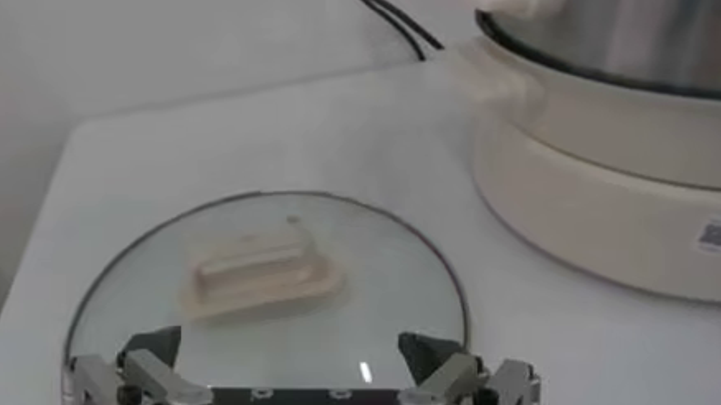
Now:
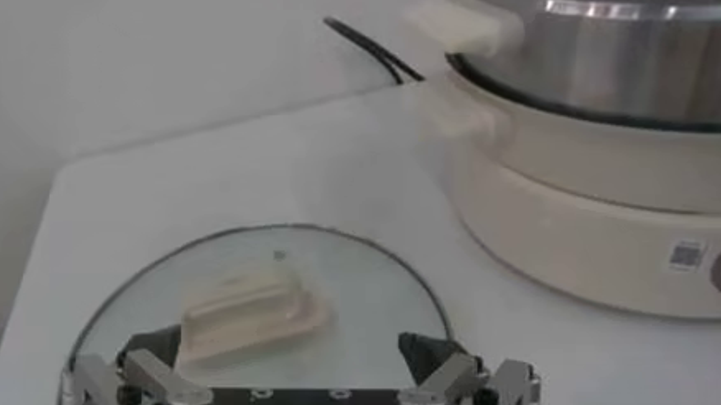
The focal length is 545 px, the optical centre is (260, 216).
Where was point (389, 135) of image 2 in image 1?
[409, 109]
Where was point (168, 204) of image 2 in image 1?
[181, 168]
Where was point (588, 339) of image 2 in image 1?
[607, 318]
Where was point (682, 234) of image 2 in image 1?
[715, 212]
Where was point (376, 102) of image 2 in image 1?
[397, 75]
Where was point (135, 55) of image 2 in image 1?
[154, 15]
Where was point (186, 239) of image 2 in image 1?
[199, 202]
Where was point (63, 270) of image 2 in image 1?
[72, 227]
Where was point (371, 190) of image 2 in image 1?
[388, 162]
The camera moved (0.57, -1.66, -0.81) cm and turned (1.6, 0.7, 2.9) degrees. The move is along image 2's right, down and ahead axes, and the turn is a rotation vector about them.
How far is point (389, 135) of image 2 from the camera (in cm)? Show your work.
Match in image 1: (409, 109)
Lens distortion: small
Without the rotation = (409, 109) rotated by (-1.6, -0.7, -2.9) degrees = (396, 118)
Disparity in y = 118 − 135 = -17 px
Pixels from centre = 118 − 216 = -98 px
Depth = (focal length × move down − pixels from centre × move ahead) / disparity = (545 × (-1.66) − (-98) × (-0.81)) / (-17) = (-904.7 − 79.38) / (-17) = -984.08 / (-17) = 57.9 cm
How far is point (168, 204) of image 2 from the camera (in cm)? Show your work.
Match in image 1: (181, 168)
Lens distortion: small
Without the rotation = (181, 168) rotated by (-1.6, -0.7, -2.9) degrees = (172, 187)
Disparity in y = 187 − 204 = -17 px
Pixels from centre = 187 − 216 = -29 px
Depth = (focal length × move down − pixels from centre × move ahead) / disparity = (545 × (-1.66) − (-29) × (-0.81)) / (-17) = (-904.7 − 23.49) / (-17) = -928.19 / (-17) = 54.6 cm
